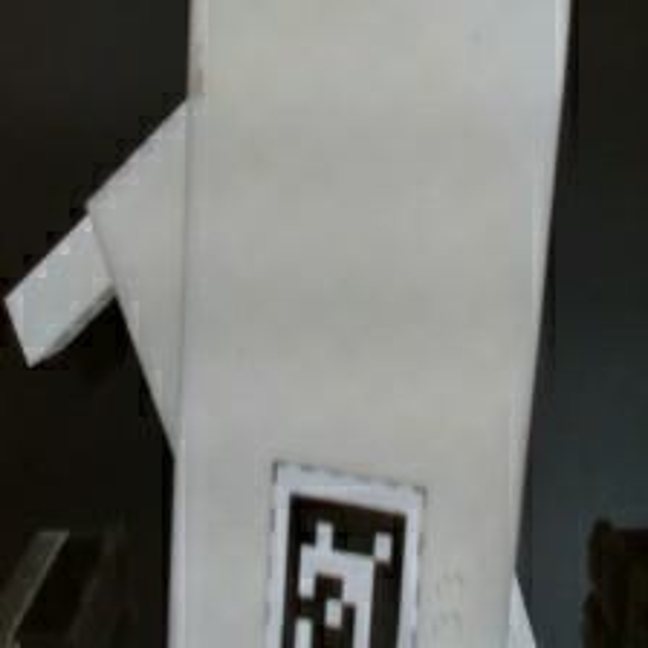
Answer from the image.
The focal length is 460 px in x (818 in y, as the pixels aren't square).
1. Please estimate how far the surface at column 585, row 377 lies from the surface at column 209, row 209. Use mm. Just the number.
239
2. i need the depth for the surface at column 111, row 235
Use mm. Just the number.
101
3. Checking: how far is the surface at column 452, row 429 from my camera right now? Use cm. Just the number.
7.4
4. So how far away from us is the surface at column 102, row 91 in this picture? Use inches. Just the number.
9.2
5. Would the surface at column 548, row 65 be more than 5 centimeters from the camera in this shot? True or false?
True
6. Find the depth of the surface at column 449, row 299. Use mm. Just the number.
72
